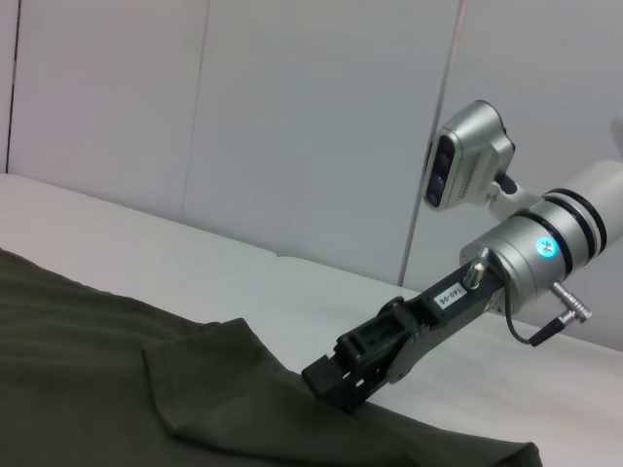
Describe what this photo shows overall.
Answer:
A robot arm with a black gripper reaches in from the right, with its fingertips at a piece of dark cloth. The cloth is spread and folded over a white surface. Behind it are plain pale panels with narrow seams between them.
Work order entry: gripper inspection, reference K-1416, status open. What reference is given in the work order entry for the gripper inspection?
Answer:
The reference given is K-1416.
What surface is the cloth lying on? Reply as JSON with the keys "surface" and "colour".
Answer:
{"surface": "flat, table-like surface", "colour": "white"}
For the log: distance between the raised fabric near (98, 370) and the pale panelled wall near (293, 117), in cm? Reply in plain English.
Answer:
About 56.7 cm apart.
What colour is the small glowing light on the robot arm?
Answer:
The small glowing light is bright cyan blue.
